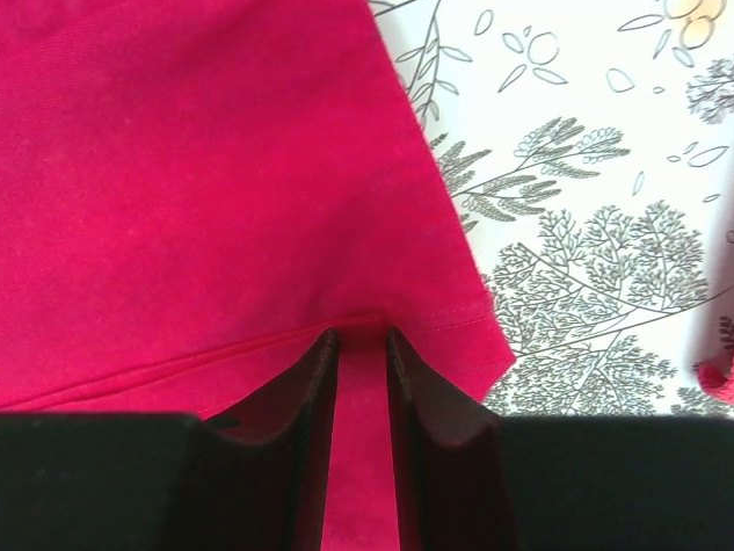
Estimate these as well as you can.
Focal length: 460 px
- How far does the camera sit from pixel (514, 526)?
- 0.034 meters
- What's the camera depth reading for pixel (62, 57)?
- 0.113 meters
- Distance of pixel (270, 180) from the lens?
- 0.128 meters
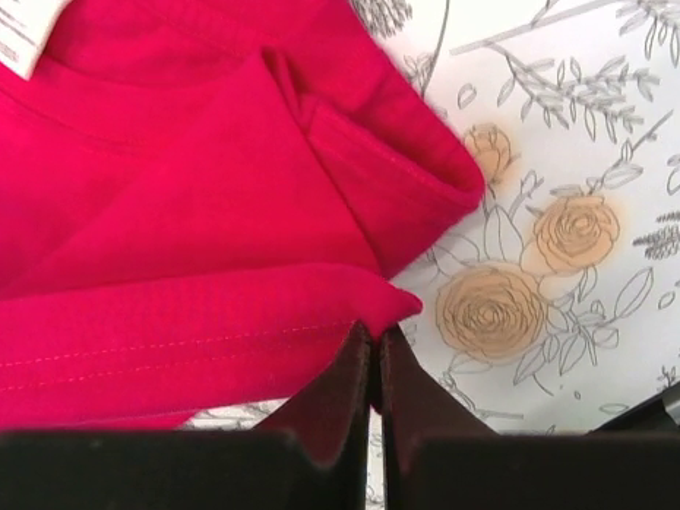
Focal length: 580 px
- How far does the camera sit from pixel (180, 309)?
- 0.159 meters
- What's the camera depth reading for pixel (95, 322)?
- 0.163 meters
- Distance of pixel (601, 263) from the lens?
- 0.186 meters
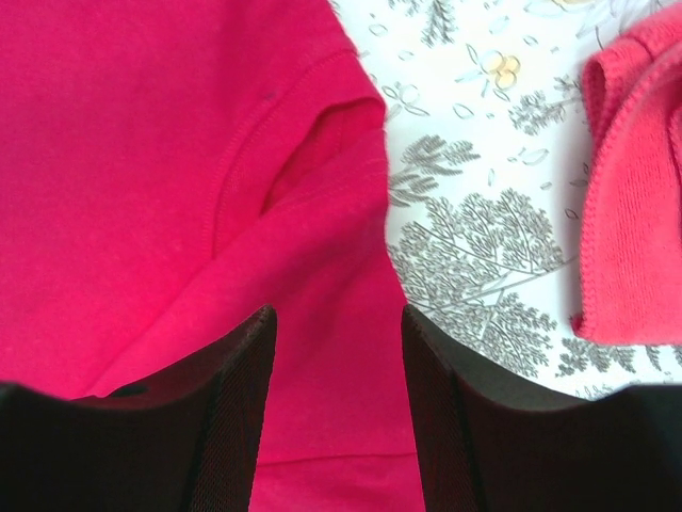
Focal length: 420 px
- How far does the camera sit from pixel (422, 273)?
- 0.200 meters
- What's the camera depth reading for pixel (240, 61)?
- 0.173 meters
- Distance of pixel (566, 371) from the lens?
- 0.212 meters
